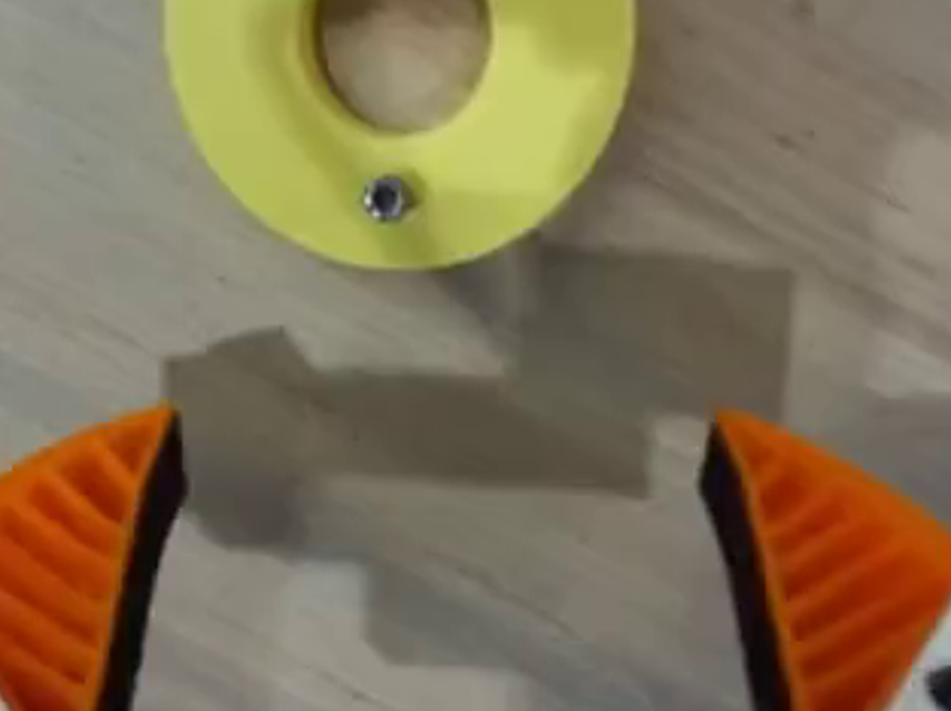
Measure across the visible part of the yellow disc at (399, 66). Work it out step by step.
Real size ≈ 8.8 cm
Edge pixels: (171, 66), (630, 66)
Apparent size = 630 - 171 = 459 px
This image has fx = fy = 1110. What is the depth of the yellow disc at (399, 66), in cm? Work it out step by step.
Depth = focal length * real size / apparent size = 1110 * 8.8 / 459 = 21.3 cm
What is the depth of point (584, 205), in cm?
23.0
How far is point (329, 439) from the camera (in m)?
0.253
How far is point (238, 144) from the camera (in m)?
0.220
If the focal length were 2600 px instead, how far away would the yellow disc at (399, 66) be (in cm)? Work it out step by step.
Depth = focal length * real size / apparent size = 2600 * 8.8 / 459 = 49.8 cm
